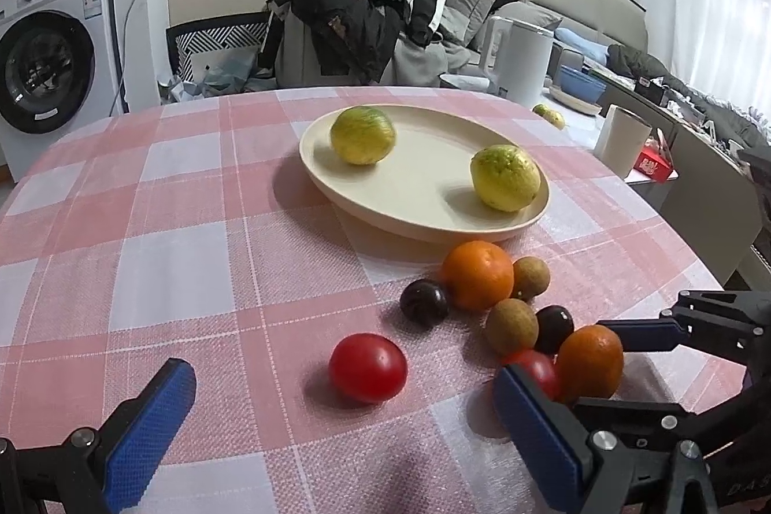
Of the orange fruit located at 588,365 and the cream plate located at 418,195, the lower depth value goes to the orange fruit.
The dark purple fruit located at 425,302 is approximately 2.4 cm in width.
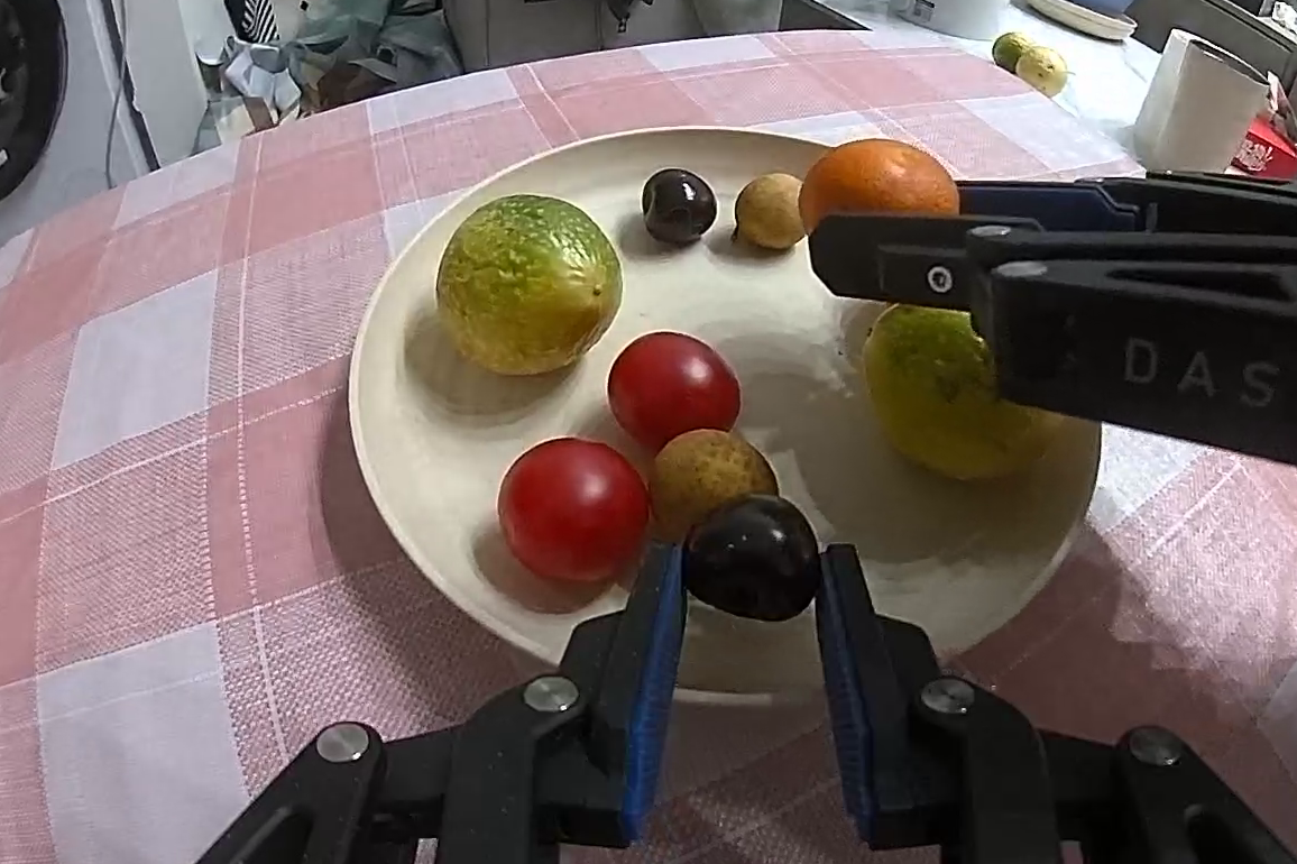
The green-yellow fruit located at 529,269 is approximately 4.9 cm in width.
